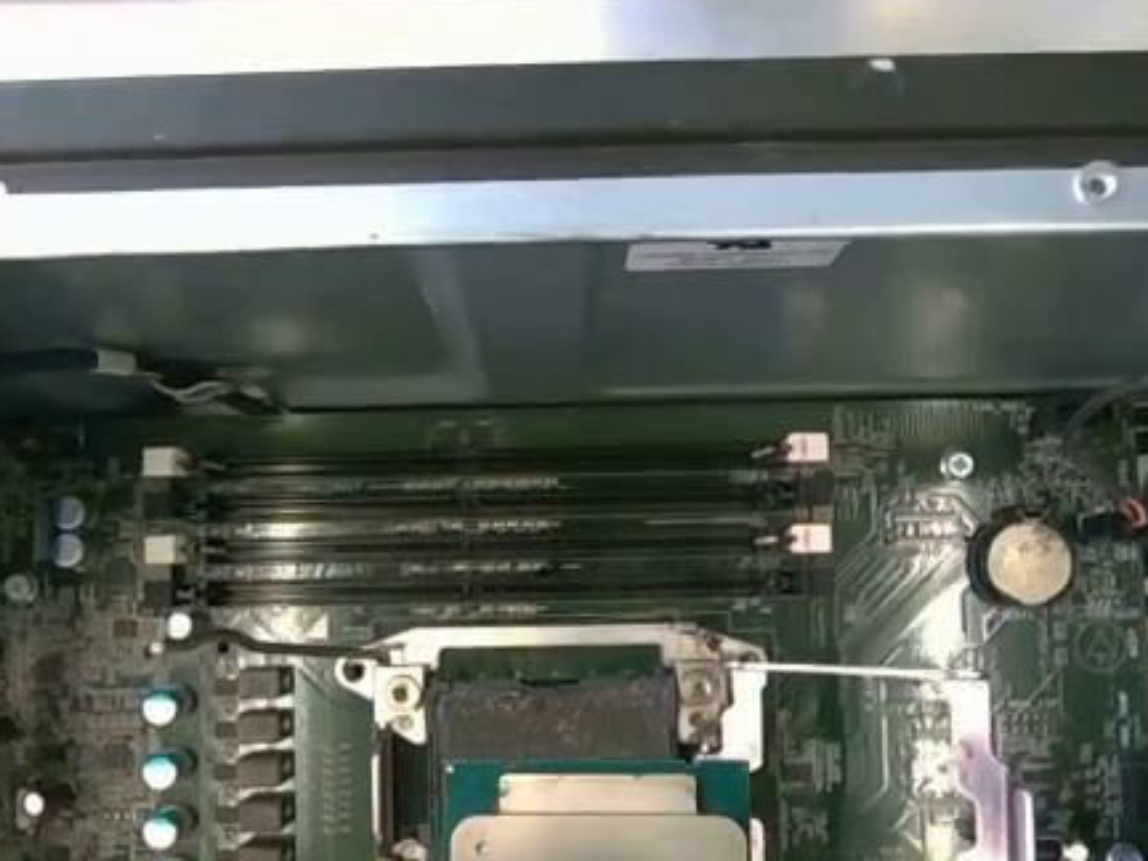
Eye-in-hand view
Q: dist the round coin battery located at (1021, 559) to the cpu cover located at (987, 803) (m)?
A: 0.068 metres
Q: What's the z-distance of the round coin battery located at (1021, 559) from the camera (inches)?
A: 9.7 inches
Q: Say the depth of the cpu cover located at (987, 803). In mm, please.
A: 204 millimetres
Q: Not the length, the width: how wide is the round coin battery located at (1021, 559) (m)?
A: 0.024 metres
